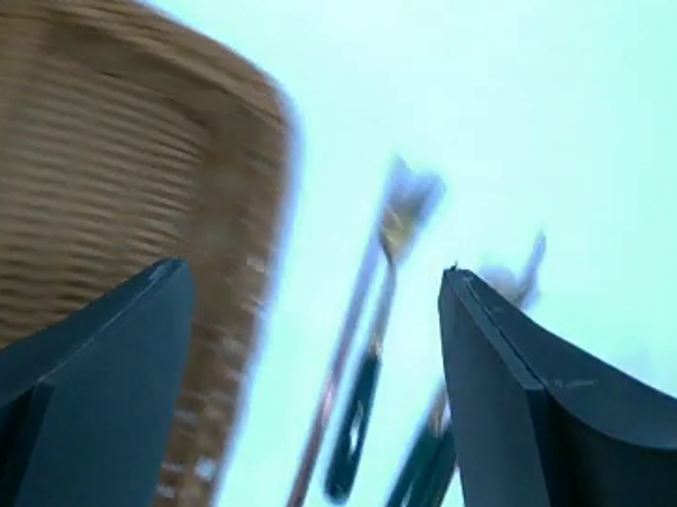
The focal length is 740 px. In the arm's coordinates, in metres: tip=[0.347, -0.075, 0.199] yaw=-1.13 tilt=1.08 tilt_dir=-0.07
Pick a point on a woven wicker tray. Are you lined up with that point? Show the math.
Woven wicker tray: pixel (73, 139)
Where the gripper would land, going straight down: (14, 238)
Error right in the image: about 0.023 m
Error up in the image: about 0.040 m
Image right, in the arm's axes = (cos(yaw), sin(yaw)) = (cos(-1.13), sin(-1.13)) = (0.427, -0.904)
Image up, in the arm's axes = (-sin(yaw), cos(yaw)) = (0.904, 0.427)
Move = error right * image right + error up * image up = 0.023 * (0.427, -0.904) + 0.040 * (0.904, 0.427) = (0.046, -0.004) m
Target = tip + move = (0.347, -0.075) + (0.046, -0.004) = (0.393, -0.079) m
Distance to move = sqrt(0.046^2 + (-0.004)^2) = 0.046 m
Lined up (within 0.02 m)? 0.046 >= 0.02, so no
